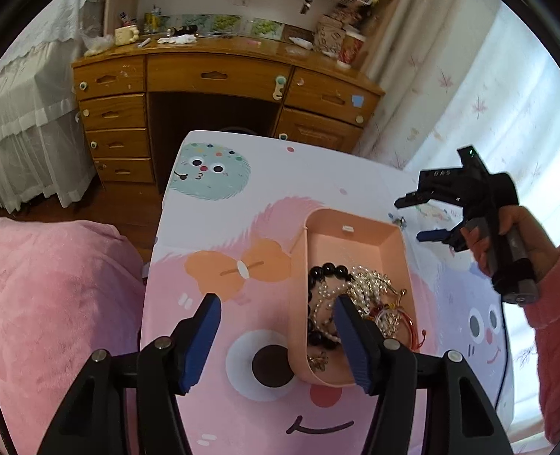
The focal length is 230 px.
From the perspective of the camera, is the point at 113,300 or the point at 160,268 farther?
the point at 113,300

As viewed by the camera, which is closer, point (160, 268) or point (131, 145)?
point (160, 268)

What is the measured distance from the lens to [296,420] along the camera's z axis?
0.502 ft

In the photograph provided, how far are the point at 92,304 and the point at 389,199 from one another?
1.867ft

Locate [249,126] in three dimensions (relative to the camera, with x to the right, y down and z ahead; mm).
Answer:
(-120, -402, 849)

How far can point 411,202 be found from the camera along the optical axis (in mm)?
272

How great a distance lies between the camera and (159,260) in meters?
0.210

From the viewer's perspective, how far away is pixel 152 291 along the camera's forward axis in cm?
19.1

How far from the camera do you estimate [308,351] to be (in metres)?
0.189

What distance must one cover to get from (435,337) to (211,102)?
37.12 inches

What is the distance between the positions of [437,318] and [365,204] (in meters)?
0.209

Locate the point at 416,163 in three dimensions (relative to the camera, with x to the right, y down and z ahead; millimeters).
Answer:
(392, -188, 558)

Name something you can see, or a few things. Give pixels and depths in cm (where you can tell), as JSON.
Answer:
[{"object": "pink blanket", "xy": [52, 305]}, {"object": "black bead bracelet", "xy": [330, 272]}, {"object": "red bangle", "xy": [401, 320]}, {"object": "pink tray", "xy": [391, 245], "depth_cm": 26.7}, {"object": "wooden desk", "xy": [216, 89], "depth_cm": 65.6}]

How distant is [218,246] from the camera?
0.781 ft

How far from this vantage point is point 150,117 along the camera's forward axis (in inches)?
27.93

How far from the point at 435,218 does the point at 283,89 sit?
612mm

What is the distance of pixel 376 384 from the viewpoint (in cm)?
5.9

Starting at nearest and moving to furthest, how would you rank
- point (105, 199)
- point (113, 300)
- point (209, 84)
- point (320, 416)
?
point (320, 416) → point (113, 300) → point (209, 84) → point (105, 199)
